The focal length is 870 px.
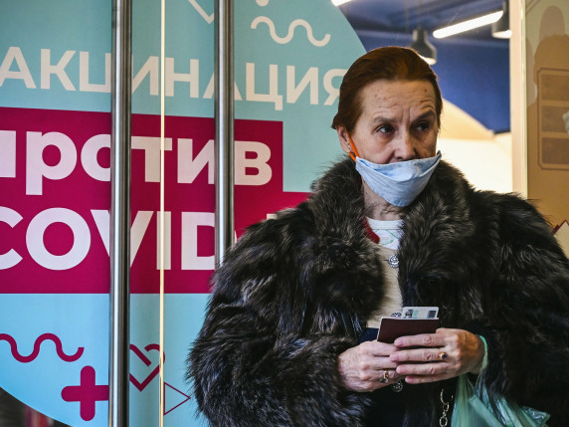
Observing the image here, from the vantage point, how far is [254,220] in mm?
3596

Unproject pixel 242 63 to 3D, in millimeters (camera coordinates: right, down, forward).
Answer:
(-175, -623, 3620)

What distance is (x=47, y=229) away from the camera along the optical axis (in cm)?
335

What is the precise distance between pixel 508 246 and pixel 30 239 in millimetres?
1904

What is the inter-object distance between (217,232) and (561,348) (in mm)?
1723

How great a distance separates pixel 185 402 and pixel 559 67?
227 cm

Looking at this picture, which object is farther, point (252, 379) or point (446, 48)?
point (446, 48)

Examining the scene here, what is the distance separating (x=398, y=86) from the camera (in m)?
2.29

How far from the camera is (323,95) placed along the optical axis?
372cm

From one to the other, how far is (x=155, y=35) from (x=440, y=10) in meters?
1.27

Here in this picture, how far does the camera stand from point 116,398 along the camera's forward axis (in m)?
3.30

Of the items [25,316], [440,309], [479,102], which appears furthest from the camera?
[479,102]

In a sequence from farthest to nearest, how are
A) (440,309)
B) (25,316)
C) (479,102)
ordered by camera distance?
(479,102) > (25,316) > (440,309)

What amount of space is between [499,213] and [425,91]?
0.38m

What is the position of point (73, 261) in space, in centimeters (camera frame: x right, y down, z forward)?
(-81, 18, 337)

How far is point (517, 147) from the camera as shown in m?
3.91

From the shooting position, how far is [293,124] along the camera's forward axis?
3672 millimetres

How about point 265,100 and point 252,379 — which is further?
point 265,100

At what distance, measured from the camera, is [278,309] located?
86.6 inches

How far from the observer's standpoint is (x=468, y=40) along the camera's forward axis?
3897 millimetres

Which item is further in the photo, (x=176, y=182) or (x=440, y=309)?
(x=176, y=182)

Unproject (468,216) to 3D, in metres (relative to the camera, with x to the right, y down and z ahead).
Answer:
(0.47, 0.01, 2.23)

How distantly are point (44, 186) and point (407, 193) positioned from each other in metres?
1.68
